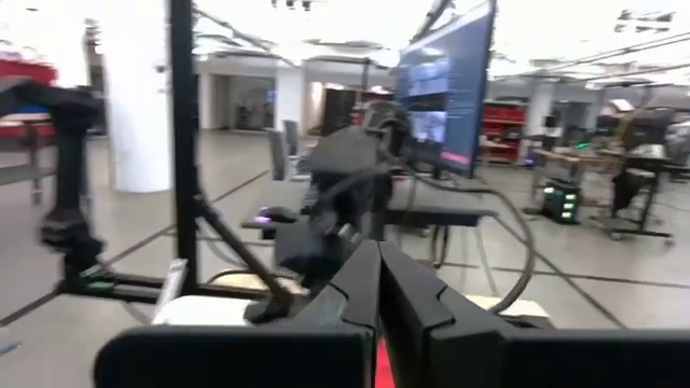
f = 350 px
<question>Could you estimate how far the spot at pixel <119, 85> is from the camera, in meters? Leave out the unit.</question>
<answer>3.730</answer>
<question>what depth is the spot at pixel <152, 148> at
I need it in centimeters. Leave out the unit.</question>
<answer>403.3</answer>
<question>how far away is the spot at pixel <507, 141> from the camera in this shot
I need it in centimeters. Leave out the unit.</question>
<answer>556.8</answer>
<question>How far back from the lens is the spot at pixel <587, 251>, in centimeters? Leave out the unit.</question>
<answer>357.8</answer>
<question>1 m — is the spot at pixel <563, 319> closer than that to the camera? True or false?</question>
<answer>false</answer>
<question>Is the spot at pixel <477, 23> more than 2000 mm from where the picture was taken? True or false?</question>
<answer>false</answer>
